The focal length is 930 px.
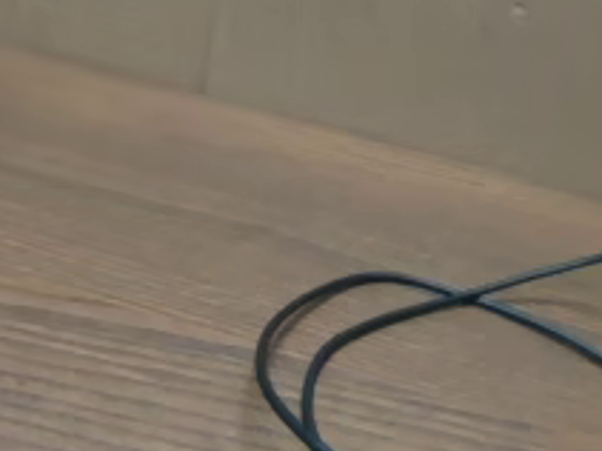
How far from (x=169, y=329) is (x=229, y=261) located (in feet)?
0.21

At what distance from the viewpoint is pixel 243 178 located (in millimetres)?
555

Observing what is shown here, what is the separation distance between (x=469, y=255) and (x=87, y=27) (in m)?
0.32

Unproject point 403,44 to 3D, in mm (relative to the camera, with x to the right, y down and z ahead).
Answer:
(69, -121, 608)

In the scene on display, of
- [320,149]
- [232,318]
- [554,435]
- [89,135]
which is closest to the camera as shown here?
[554,435]

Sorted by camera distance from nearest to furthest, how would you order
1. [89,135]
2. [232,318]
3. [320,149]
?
[232,318] → [89,135] → [320,149]

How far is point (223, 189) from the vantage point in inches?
21.25

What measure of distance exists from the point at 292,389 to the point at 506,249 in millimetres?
196

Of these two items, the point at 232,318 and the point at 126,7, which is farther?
the point at 126,7

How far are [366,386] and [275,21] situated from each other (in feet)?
0.98

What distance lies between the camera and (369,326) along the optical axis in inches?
17.60

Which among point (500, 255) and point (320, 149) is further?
point (320, 149)

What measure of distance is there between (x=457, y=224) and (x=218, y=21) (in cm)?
21.7

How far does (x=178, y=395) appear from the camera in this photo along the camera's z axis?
38.5cm

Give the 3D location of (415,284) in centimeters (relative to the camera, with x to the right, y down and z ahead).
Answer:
(6.0, 3.0, 48.8)

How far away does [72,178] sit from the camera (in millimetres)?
517

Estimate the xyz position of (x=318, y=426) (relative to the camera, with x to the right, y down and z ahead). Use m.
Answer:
(0.008, 0.081, 0.384)

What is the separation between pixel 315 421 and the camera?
1.268 ft

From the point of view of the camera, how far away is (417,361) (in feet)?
1.42

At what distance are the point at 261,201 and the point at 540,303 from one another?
165 mm

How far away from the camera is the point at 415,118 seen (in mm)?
629

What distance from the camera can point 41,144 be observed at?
542mm

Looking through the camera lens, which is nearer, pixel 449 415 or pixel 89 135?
pixel 449 415
